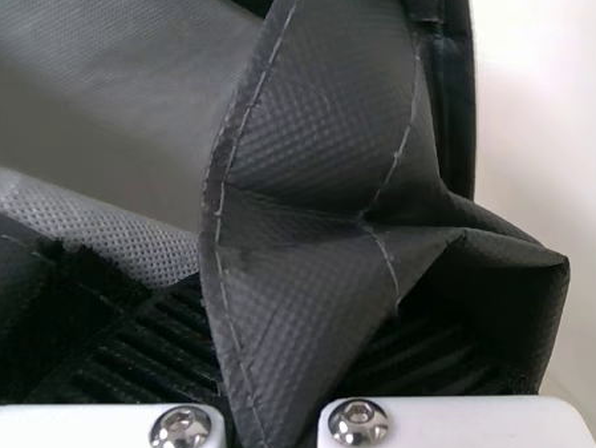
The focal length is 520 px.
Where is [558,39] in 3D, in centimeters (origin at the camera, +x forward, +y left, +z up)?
(26.6, -13.8, 9.8)

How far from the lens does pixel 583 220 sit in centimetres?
29.3

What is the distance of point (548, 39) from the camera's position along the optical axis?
0.891 ft

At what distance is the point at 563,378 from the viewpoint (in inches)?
14.03

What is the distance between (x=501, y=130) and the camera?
12.95 inches

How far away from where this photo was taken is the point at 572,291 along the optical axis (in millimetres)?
320

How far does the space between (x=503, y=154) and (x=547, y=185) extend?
0.04 meters

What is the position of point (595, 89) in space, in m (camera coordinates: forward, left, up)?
(0.257, -0.153, 0.069)

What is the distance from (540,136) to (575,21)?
0.224 feet

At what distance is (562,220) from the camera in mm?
308

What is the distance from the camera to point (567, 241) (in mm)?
310

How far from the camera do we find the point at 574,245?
12.03 inches

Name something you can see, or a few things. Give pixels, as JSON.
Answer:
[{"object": "bag", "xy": [312, 273]}]
